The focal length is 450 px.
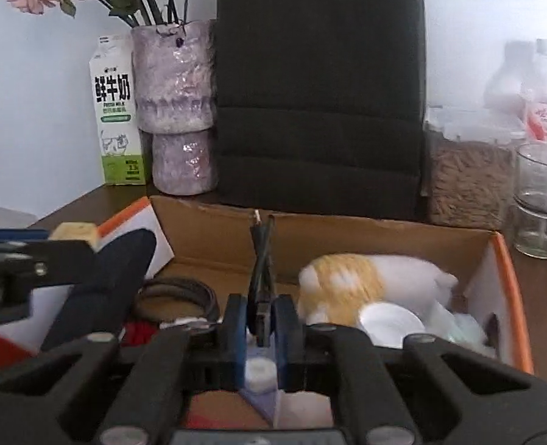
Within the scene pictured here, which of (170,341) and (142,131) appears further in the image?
(142,131)

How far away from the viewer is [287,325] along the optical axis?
113 millimetres

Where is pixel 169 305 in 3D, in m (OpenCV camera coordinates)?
(-0.093, 0.074, 0.394)

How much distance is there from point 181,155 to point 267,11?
0.235 metres

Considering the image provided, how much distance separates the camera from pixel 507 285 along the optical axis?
277 mm

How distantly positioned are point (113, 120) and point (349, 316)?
20.26 inches

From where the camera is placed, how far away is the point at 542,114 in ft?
1.529

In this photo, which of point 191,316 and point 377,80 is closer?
point 191,316

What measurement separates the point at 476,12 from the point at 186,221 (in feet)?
1.456

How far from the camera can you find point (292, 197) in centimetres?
57.2

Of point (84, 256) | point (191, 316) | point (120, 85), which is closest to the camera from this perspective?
point (84, 256)

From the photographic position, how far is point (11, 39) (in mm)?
801

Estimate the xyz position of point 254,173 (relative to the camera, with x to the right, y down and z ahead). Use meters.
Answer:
(-0.025, -0.063, 0.583)

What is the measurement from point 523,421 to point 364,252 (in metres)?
0.334

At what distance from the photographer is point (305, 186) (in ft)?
1.836

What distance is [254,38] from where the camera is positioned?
0.518 meters

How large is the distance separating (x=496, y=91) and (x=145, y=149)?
20.40 inches

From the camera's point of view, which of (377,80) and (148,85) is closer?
(377,80)

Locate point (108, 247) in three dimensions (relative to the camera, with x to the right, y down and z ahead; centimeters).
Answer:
(-12.8, 2.1, 33.5)

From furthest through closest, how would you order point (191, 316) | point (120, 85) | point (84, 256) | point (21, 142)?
1. point (21, 142)
2. point (120, 85)
3. point (191, 316)
4. point (84, 256)

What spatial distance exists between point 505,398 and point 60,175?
0.972 metres

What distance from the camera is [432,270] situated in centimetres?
33.3

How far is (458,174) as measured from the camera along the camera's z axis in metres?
0.487
